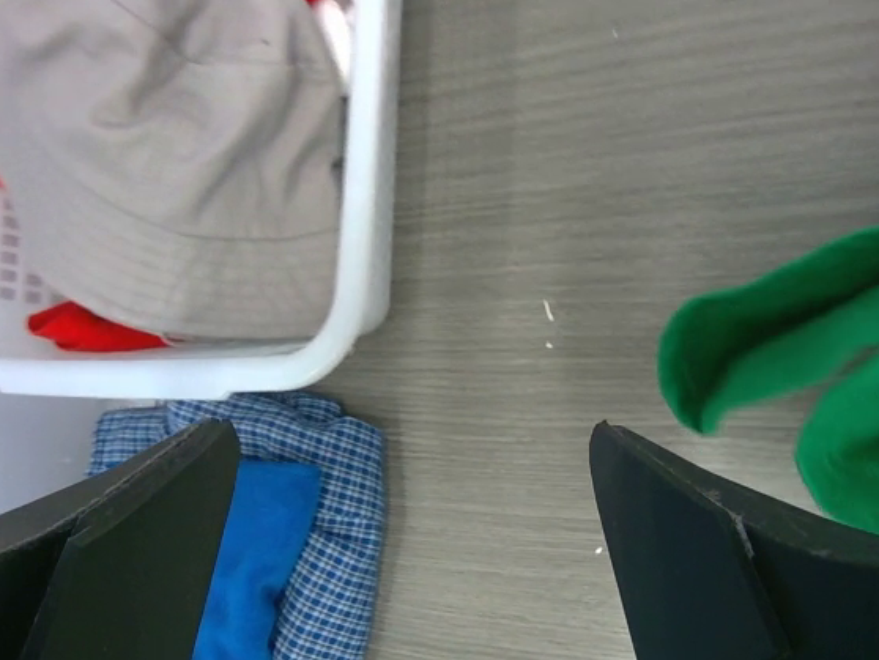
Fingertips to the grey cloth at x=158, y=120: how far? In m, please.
0.206 meters
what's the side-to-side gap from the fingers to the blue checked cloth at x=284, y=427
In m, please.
0.067 meters left
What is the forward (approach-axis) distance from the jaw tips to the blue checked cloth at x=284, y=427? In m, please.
0.092 meters
